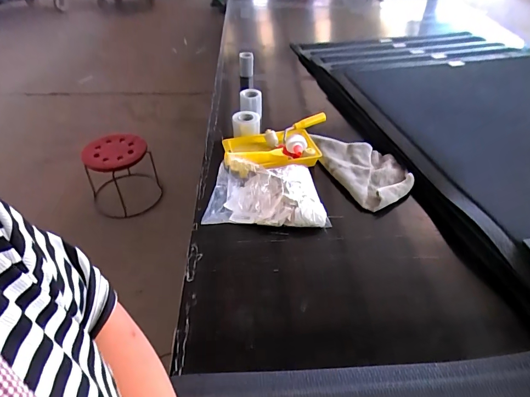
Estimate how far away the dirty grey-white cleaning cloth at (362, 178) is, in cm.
78.1
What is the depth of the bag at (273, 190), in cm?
68.9
